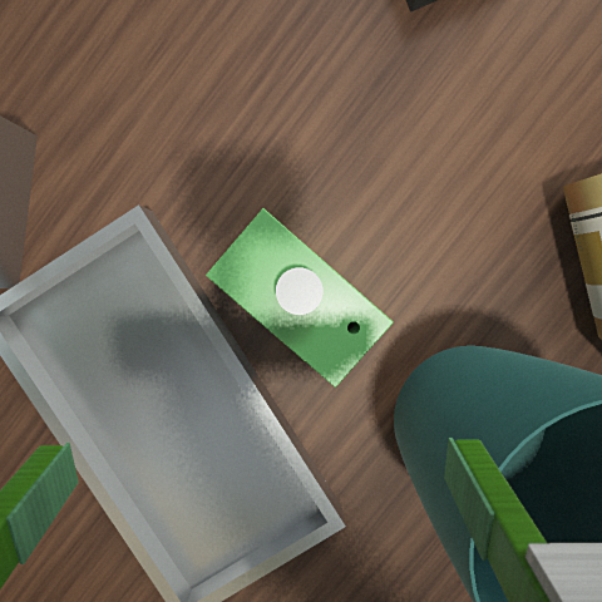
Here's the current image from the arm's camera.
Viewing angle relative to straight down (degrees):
3 deg
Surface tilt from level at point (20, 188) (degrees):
90 deg
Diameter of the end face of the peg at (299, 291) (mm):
23 millimetres
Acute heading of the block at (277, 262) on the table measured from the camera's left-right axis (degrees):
41 deg
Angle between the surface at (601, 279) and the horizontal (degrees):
80 deg
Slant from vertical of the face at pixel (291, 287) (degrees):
90 deg
